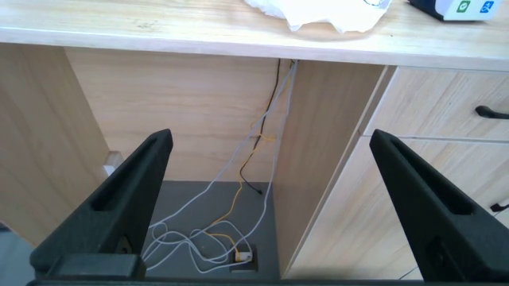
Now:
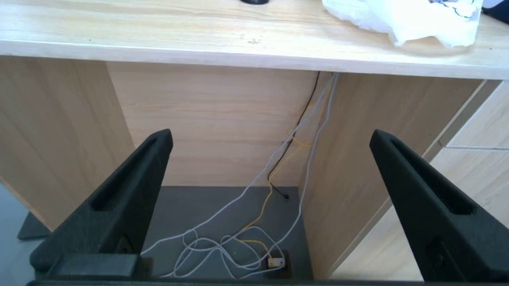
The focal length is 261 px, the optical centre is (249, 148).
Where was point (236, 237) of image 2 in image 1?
[205, 231]
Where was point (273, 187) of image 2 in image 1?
[246, 183]
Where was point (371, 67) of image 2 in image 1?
[266, 51]
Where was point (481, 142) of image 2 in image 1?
[397, 130]
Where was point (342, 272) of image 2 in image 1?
[301, 264]
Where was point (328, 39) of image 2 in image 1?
[226, 24]
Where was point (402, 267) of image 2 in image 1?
[363, 259]
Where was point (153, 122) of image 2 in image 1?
[120, 115]
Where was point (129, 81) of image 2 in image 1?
[92, 74]
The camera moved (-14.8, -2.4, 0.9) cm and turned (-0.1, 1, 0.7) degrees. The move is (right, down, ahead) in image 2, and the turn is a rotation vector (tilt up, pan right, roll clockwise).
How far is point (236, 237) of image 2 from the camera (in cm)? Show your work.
In image 1: (205, 231)
Lens distortion: small
Without the rotation = (205, 231) rotated by (0.1, -1, -0.7) degrees = (201, 231)
Parallax in x = 201 - 236 = -35 px
Pixels from centre = 201 - 249 = -48 px
Depth = (focal length · move right - pixels from centre · move ahead) / parallax = (261 · (-14.8) - (-48) · 0.9) / (-35) = (-3862.8 - (-43.2)) / (-35) = -3819.6 / (-35) = 109.1 cm
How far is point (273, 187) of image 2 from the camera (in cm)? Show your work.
In image 1: (246, 183)
Lens distortion: small
Without the rotation = (246, 183) rotated by (0.1, -1, -0.7) degrees = (242, 183)
Parallax in x = 242 - 273 = -31 px
Pixels from centre = 242 - 249 = -7 px
Depth = (focal length · move right - pixels from centre · move ahead) / parallax = (261 · (-14.8) - (-7) · 0.9) / (-31) = (-3862.8 - (-6.3)) / (-31) = -3856.5 / (-31) = 124.4 cm
